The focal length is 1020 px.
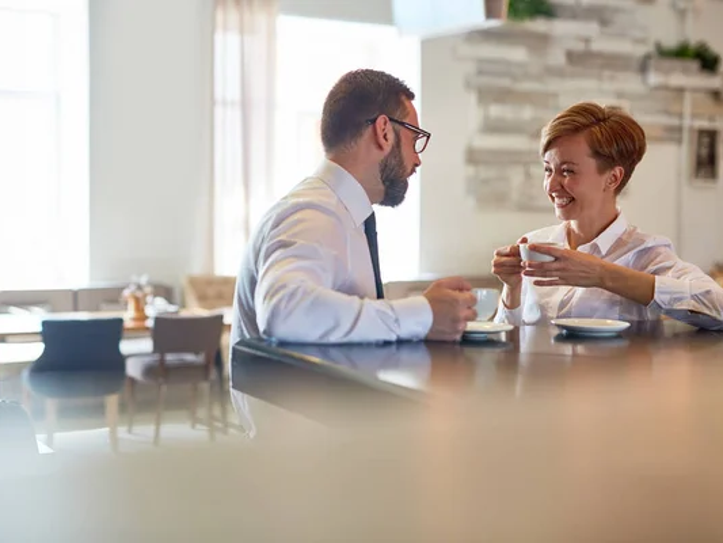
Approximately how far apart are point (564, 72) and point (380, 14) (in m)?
1.77

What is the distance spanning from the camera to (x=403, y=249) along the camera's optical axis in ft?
27.8

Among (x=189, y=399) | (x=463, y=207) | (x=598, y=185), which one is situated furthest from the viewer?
(x=463, y=207)

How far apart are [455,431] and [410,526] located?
0.14 meters

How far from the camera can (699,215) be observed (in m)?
9.42

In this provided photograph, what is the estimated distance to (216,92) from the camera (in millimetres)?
7457

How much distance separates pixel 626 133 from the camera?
104 inches

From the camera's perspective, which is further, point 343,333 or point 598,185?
point 598,185

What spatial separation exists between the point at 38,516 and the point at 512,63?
835 centimetres

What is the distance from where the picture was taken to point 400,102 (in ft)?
7.22

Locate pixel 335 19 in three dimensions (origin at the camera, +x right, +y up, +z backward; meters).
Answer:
(-0.20, 1.95, -7.91)

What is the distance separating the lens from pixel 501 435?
2.43ft

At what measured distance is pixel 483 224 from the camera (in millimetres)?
8610

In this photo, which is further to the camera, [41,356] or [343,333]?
[41,356]

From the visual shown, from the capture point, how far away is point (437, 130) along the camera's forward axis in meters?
8.38

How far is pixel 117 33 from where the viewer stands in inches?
284

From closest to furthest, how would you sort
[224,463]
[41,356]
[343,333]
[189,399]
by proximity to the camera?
[224,463] < [343,333] < [41,356] < [189,399]

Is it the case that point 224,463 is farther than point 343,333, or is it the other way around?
point 343,333

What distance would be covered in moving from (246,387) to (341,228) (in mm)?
518

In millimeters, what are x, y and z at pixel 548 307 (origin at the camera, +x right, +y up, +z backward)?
(477, -92, -2611)

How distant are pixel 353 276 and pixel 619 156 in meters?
0.98

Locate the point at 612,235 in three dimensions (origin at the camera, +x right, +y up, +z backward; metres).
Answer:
(0.65, 0.09, -2.64)

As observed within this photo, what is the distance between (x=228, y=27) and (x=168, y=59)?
1.62 ft
